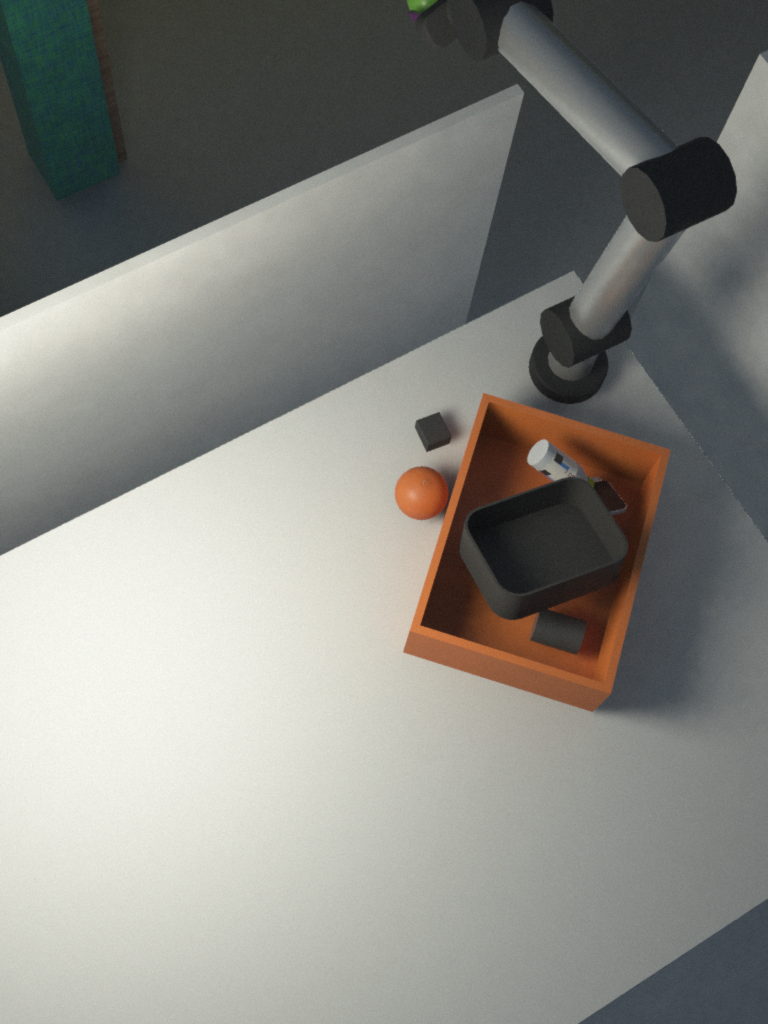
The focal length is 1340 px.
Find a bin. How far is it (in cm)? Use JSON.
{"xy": [542, 547], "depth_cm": 200.1}
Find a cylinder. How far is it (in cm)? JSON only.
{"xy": [558, 631], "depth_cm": 200.0}
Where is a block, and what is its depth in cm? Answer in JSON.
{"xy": [433, 432], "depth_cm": 213.3}
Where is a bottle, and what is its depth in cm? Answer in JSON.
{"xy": [555, 462], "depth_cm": 202.2}
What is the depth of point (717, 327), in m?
2.439
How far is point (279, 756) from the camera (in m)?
1.960
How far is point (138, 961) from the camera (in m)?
1.846
